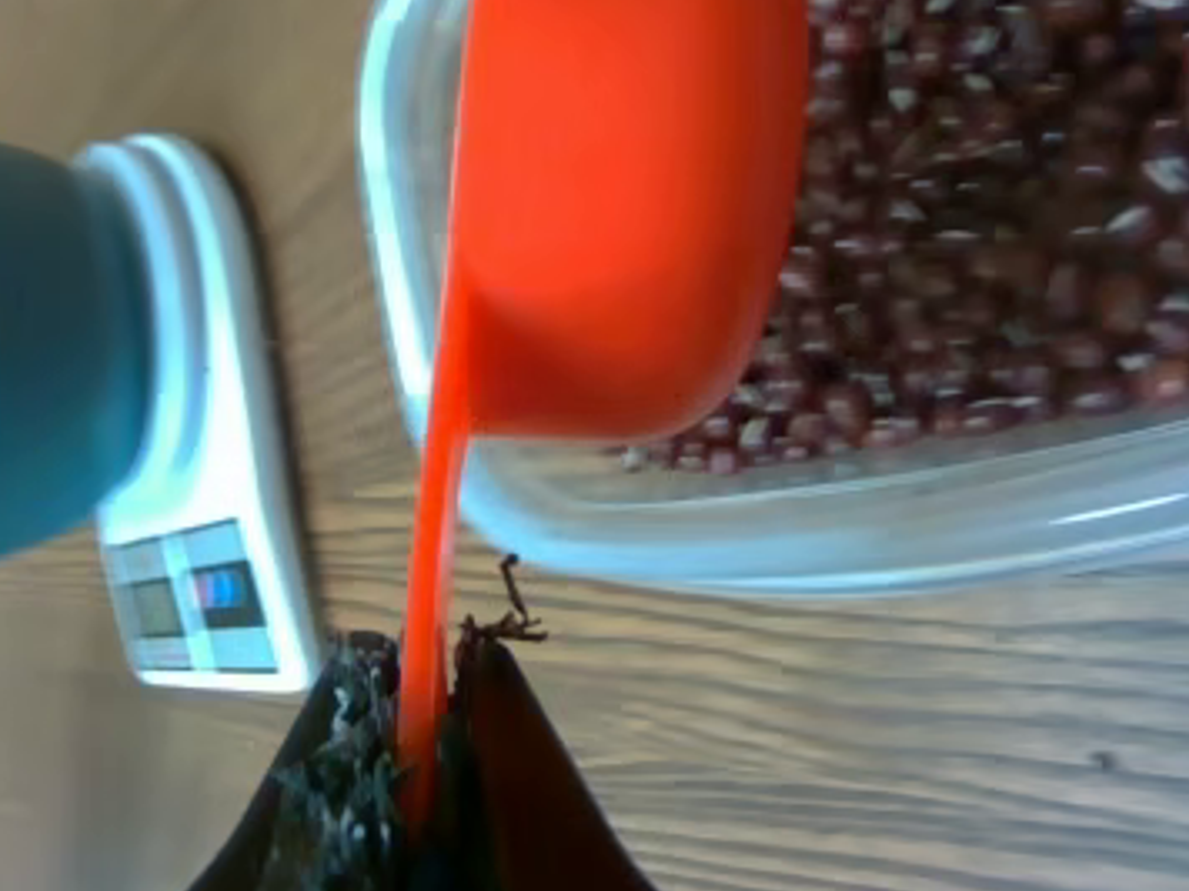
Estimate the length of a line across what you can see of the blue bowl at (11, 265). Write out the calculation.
Physical size ≈ 13.8 cm
Edges: (15, 148), (15, 548)
Apparent size = 548 - 148 = 400 px
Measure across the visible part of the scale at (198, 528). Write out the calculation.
Physical size ≈ 21.1 cm
Edges: (130, 137), (226, 690)
Apparent size = sqrt((226 - 130)^2 + (690 - 137)^2) = 561 px
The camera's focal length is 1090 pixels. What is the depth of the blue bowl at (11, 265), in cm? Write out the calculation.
Distance = focal length * physical size / apparent size = 1090 * 13.8 / 400 = 37.6 cm
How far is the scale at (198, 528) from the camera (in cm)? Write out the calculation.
Distance = focal length * physical size / apparent size = 1090 * 21.1 / 561 = 41.0 cm
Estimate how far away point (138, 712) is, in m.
0.522
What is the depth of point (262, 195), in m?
0.400
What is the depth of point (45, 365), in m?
0.347
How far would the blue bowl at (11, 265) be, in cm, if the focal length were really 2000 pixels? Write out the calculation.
Distance = focal length * physical size / apparent size = 2000 * 13.8 / 400 = 69.0 cm
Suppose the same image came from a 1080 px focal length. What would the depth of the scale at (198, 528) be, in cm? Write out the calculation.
Distance = focal length * physical size / apparent size = 1080 * 21.1 / 561 = 40.6 cm
